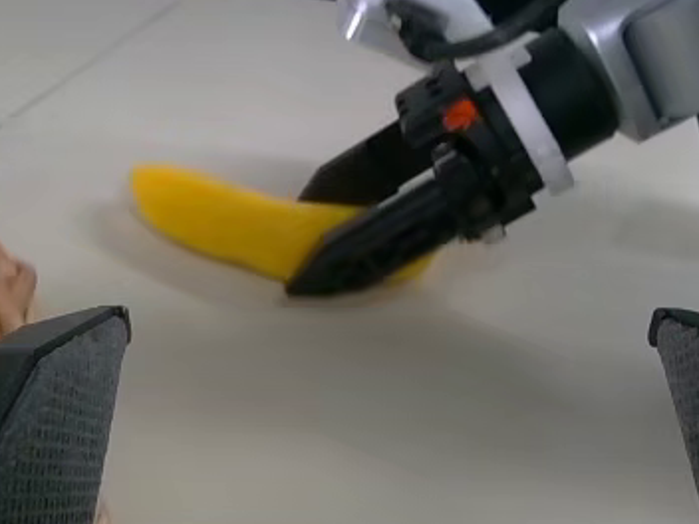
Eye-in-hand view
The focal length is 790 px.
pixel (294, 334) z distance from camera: 0.300 meters
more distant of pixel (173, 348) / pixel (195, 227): pixel (195, 227)
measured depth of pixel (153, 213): 0.341 meters
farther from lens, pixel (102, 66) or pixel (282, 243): pixel (102, 66)
